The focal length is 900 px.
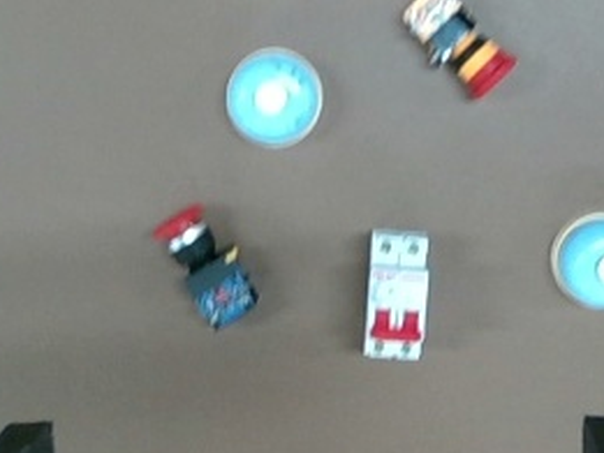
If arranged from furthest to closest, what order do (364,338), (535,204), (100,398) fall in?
1. (100,398)
2. (535,204)
3. (364,338)

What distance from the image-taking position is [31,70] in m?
0.619

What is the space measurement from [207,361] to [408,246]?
16.6cm

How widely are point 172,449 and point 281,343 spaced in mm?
105

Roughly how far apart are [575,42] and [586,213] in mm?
118

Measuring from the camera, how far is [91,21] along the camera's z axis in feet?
2.007

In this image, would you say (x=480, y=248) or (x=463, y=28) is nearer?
(x=463, y=28)

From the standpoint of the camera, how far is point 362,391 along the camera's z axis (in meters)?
0.633

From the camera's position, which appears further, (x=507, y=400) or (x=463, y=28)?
(x=507, y=400)

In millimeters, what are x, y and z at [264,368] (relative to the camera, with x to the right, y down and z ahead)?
(-24, 95, 636)

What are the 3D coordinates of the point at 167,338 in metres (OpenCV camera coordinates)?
(-0.090, 0.075, 0.637)

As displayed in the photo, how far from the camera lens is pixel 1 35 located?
0.618m

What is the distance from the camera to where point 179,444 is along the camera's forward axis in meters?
0.647

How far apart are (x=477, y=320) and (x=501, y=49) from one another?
0.612 feet

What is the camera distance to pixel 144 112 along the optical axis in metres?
0.617

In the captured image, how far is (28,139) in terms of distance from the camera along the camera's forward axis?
2.053ft

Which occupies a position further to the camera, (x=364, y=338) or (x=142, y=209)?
(x=142, y=209)

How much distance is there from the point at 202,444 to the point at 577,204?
30.6cm

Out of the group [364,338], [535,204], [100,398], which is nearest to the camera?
[364,338]

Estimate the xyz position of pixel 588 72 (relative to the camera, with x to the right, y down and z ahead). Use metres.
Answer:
(0.196, -0.105, 0.591)

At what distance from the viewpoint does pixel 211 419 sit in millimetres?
643

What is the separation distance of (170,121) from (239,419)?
210 mm

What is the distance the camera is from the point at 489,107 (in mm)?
600
